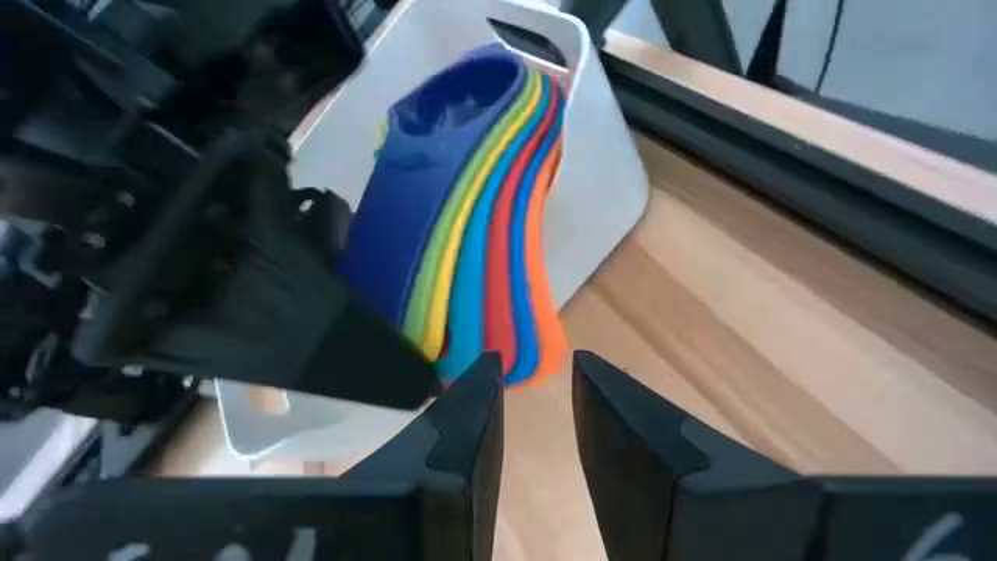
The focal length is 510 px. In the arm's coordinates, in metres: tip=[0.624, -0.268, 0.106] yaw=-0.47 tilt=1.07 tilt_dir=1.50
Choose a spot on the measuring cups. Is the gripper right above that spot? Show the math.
Measuring cups: at (466, 234)
Where the gripper would land: (682, 455)
Error right in the image ≈ -0.024 m
Error up in the image ≈ 0.049 m
Image right, in the arm's axes = (cos(yaw), sin(yaw)) = (cos(-0.47), sin(-0.47)) = (0.892, -0.453)
Image up, in the arm's axes = (-sin(yaw), cos(yaw)) = (0.453, 0.892)
Move = error right × image right + error up × image up = -0.024 × (0.892, -0.453) + 0.049 × (0.453, 0.892) = (0.001, 0.055) m
Target = tip + move = (0.624, -0.268) + (0.001, 0.055) = (0.625, -0.213) m
Length of the move = √(0.001² + 0.055²) = 0.055 m
Lined up (within 0.02 m)? 0.055 ≥ 0.02, so no
